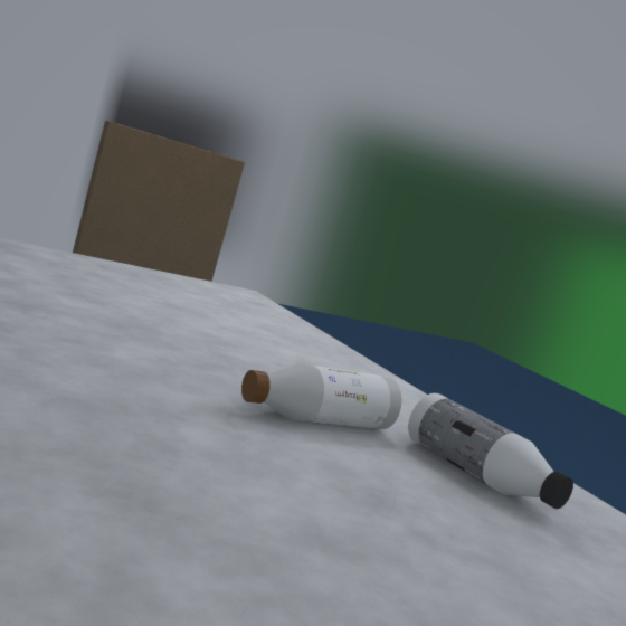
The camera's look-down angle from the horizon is 9 degrees.
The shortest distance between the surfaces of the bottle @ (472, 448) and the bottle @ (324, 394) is 1.1 centimetres.
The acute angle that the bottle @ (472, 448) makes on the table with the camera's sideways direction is 51 degrees.
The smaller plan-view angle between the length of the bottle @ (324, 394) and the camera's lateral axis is 31 degrees.
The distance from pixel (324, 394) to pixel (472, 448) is 14.5 centimetres.
